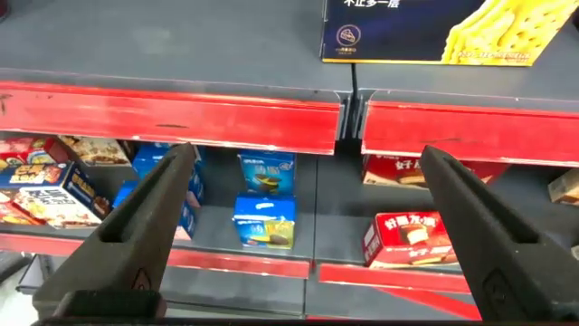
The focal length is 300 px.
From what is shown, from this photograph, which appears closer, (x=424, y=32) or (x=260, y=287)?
(x=424, y=32)

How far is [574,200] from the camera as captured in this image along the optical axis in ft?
1.836

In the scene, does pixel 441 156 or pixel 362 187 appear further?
pixel 362 187

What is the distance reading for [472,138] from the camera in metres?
0.205

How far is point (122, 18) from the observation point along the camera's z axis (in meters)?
0.261

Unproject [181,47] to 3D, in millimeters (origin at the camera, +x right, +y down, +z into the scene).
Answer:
(-86, -92, 237)

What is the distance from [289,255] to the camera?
54.0 centimetres

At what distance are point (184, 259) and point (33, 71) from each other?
41.8cm

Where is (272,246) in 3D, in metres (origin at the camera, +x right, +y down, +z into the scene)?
(-0.028, 0.152, 0.534)

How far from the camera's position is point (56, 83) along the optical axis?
22.2 centimetres

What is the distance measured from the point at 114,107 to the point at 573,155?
1.082 feet

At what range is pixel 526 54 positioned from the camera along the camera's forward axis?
20.5 centimetres

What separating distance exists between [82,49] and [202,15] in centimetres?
10.1

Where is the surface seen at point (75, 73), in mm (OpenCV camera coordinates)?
(-159, -66, 220)

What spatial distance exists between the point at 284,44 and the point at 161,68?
96 mm

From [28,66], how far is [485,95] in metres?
0.334

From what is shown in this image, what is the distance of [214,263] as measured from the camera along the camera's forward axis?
0.554 m

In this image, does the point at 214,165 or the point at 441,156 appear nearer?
the point at 441,156

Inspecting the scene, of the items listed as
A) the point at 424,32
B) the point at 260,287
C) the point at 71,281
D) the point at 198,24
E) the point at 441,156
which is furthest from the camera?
the point at 260,287

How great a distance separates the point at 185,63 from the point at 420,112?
17.5cm

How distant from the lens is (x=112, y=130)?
0.230 metres

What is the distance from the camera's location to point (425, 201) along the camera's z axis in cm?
59.5

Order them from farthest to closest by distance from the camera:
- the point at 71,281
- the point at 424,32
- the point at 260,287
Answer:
1. the point at 260,287
2. the point at 424,32
3. the point at 71,281
